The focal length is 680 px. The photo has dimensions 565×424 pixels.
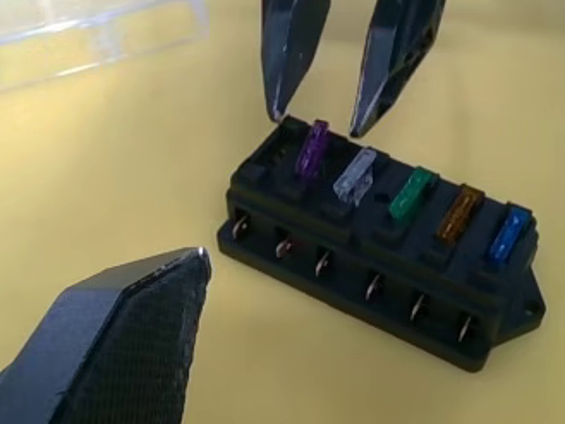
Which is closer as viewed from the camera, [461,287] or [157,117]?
[461,287]

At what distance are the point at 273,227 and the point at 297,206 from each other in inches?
0.55

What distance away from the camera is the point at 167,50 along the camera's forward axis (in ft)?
0.94

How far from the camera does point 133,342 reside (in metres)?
0.08

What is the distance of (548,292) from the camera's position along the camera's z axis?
214mm

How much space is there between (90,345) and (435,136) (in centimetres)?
21.0

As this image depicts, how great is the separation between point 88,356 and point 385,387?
0.474 feet

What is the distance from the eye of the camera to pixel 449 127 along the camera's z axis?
0.26m

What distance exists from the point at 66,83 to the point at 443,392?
0.616ft

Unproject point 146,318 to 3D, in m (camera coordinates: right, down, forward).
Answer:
(-0.016, 0.013, 0.082)

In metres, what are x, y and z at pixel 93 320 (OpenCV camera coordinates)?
(-0.020, 0.012, 0.075)

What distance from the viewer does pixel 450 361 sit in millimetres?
197

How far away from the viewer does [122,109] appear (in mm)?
270

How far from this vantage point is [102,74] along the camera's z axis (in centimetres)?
28.1

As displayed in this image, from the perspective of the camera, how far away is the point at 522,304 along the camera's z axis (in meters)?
0.20

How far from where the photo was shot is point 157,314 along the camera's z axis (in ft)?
0.28

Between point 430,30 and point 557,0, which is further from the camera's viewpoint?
point 557,0

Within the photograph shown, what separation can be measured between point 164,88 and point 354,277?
12.0cm

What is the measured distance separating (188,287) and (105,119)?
18.3 centimetres

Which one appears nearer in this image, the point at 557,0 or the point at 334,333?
the point at 334,333

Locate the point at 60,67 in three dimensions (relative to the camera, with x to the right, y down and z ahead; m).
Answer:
(-0.088, -0.058, 0.283)
